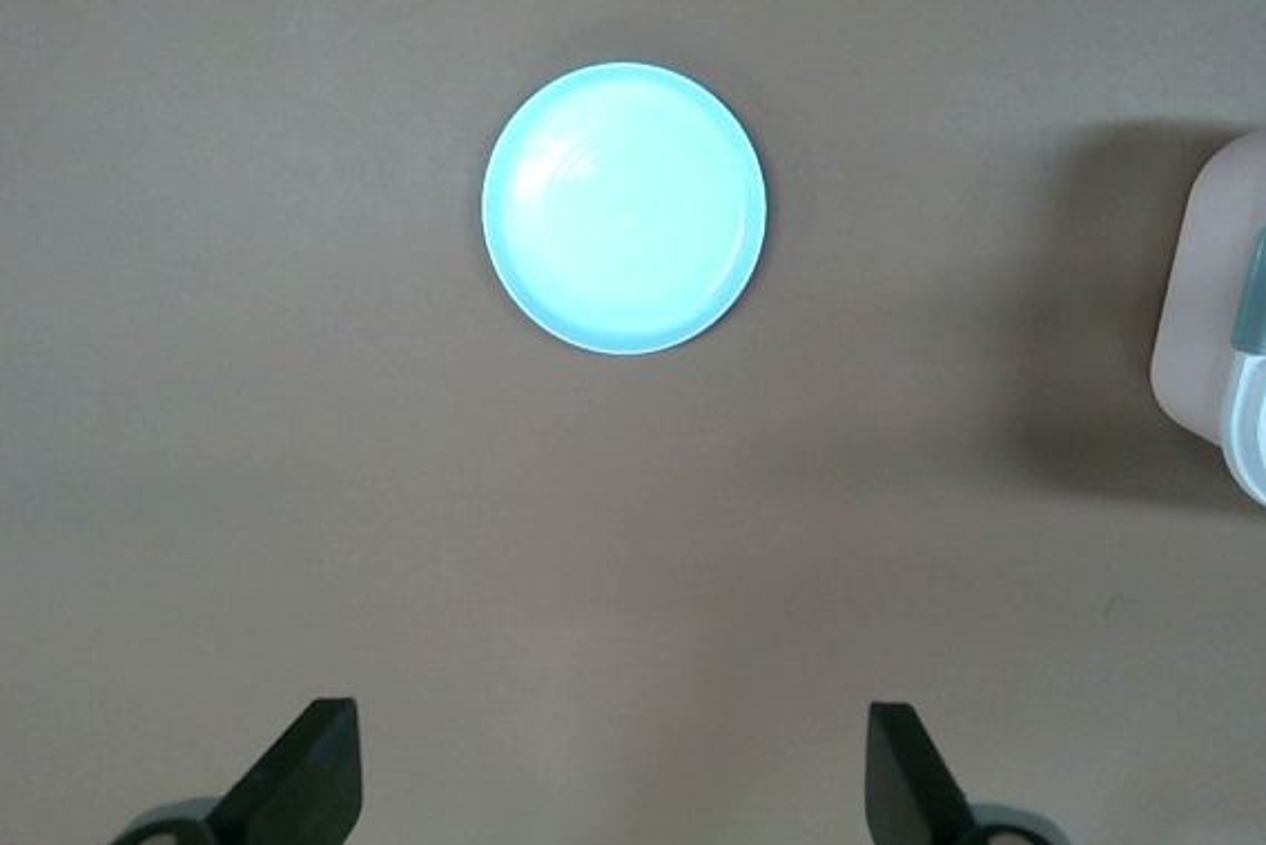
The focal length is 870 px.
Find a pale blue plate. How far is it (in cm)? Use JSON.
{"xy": [622, 192], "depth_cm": 57.1}
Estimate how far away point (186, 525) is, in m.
0.642
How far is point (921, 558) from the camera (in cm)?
63.2
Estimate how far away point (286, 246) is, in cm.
59.1
